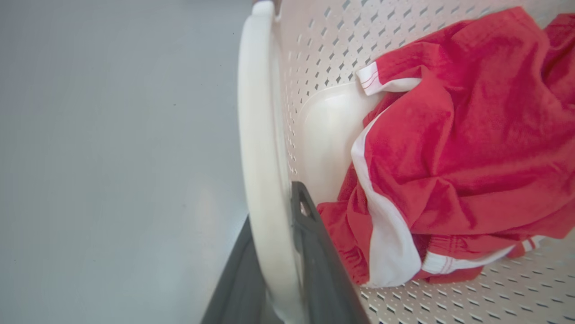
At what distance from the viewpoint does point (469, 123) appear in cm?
16.5

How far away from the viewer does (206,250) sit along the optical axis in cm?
33.6

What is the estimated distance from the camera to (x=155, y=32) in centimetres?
41.5

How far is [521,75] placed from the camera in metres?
0.15

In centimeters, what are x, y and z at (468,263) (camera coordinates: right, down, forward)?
(13.8, 8.1, 15.8)

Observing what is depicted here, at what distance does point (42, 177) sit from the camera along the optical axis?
1.187 feet

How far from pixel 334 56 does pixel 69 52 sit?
52.8cm

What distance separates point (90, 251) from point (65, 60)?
0.37 metres

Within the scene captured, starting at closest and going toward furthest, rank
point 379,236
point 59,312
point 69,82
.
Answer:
point 379,236
point 59,312
point 69,82

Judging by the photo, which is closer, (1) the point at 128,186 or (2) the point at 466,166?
(2) the point at 466,166

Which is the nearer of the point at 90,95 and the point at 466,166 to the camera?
the point at 466,166

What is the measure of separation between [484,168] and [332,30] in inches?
6.18

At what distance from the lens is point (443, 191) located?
16.1cm

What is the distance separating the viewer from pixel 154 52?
408mm

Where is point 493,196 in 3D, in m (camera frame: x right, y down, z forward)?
(0.149, 0.029, 0.150)

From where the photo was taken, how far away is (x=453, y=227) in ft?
0.50

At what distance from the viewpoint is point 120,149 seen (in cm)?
37.3

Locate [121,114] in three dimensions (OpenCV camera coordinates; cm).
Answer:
(-29.3, -7.4, 38.6)

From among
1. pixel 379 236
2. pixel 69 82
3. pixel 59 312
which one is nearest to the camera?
pixel 379 236

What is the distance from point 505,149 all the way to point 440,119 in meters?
0.05

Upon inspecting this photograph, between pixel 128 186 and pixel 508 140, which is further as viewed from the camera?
pixel 128 186

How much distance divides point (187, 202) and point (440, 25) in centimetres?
38.7

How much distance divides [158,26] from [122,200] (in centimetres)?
33.1
